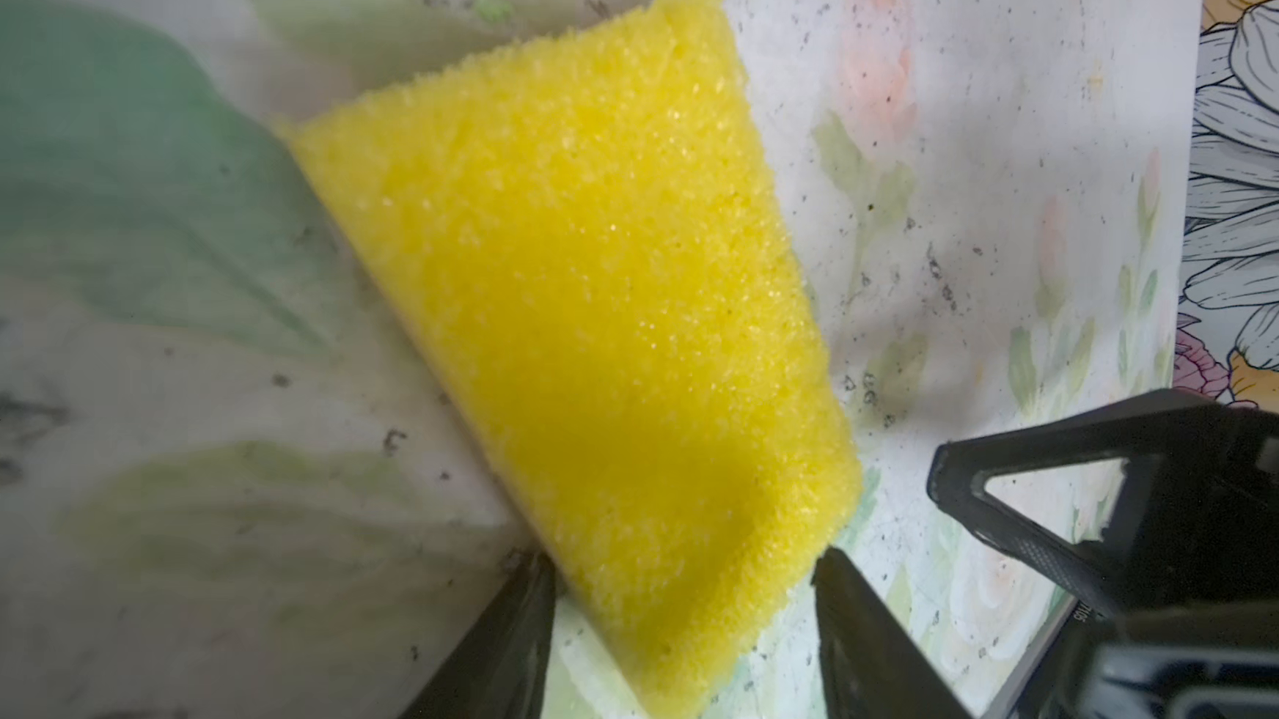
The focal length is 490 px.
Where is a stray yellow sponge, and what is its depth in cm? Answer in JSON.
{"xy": [545, 190], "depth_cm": 7.7}
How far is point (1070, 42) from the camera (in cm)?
23.6
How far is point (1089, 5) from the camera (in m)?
0.247
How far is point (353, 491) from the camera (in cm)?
7.6
